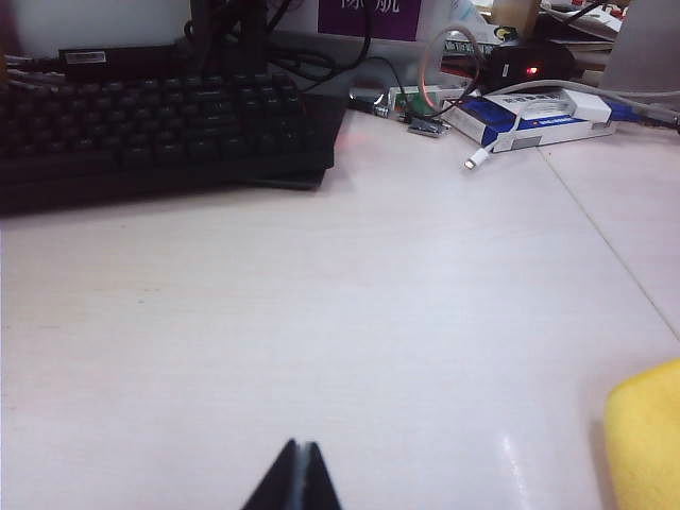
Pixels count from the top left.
**Question:** Lateral offset direction of the black keyboard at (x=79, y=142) relative to the TCP: left or right?
**Answer:** Left, no doubt.

**Question:** In the direction the fingers point, how far is the black keyboard ahead of the jaws in cm? No need to be exact.
**Answer:** 29 centimeters in the pointing direction.

